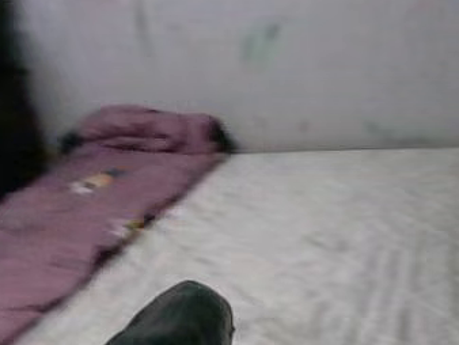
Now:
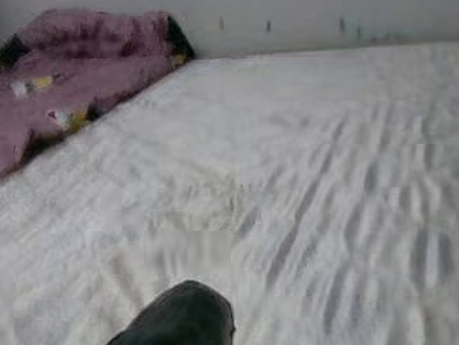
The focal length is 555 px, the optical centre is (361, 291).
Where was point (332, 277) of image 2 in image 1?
out of view
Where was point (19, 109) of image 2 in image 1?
[83, 215]
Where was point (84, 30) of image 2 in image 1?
[137, 128]
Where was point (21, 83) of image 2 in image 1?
[80, 182]
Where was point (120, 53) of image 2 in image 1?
[168, 150]
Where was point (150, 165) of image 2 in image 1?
hidden
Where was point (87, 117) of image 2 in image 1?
[143, 225]
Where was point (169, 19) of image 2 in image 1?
[213, 122]
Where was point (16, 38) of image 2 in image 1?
[76, 134]
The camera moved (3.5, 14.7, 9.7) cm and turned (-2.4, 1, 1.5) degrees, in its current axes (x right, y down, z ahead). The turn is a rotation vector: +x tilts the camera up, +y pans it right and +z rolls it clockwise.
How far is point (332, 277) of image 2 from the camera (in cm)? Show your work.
In image 1: out of view, so can't triangulate
Estimated depth ≈ 49.4 cm
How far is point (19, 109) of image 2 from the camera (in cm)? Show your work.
In image 1: (83, 215)
Lens distortion: small
Corrected for the turn = (83, 215) rotated by (2.4, -1, -1.5) degrees = (67, 198)
Parallax in y = 198 - 109 = 89 px
Pixels from centre = 198 - 291 = -93 px
Depth = (focal length · move down - pixels from centre · move ahead) / parallax = (555 · 14.7 - (-93) · 9.7) / 89 = (8158.5 - (-902.1)) / 89 = 9060.6 / 89 = 101.8 cm
